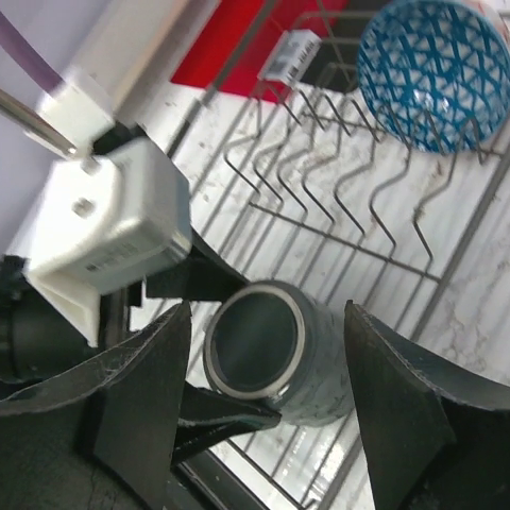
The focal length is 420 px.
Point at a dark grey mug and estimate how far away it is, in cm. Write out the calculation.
Location: (275, 342)
Edge pixels: (264, 402), (311, 298)
Span in pixels = √((311 − 264)² + (402 − 298)²) = 114 px
Actual span ≈ 6.6 cm
Distance = focal length × actual span ÷ span in pixels = 420 × 6.6 ÷ 114 = 24.3 cm
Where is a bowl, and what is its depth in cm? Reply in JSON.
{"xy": [436, 58], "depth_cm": 32.5}
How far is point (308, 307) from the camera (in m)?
0.248
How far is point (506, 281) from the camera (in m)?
0.299
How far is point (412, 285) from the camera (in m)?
0.332
